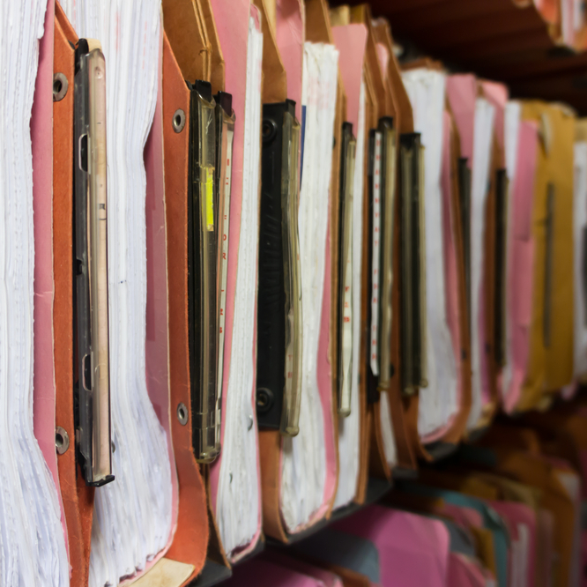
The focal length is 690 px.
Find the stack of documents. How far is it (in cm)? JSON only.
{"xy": [312, 293], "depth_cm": 37.5}
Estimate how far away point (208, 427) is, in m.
0.313
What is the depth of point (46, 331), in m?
0.269
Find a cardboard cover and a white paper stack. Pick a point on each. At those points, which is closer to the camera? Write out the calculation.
Cardboard cover: at (178, 302), depth ≈ 30.8 cm
White paper stack: at (242, 344), depth ≈ 34.2 cm
Depths: 30.8 < 34.2
Answer: cardboard cover
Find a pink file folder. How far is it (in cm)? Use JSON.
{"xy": [521, 259], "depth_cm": 58.6}
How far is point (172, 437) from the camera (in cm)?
31.9
